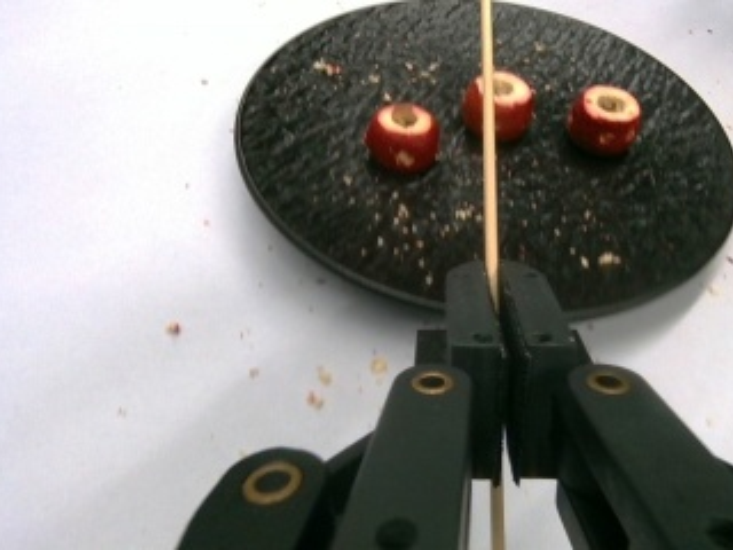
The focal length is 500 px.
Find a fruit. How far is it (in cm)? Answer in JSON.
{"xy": [402, 140], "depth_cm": 19.3}
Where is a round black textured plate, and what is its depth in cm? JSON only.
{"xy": [617, 223], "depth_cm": 19.2}
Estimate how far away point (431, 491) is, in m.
0.05
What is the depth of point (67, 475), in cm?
13.5
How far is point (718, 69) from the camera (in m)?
0.30
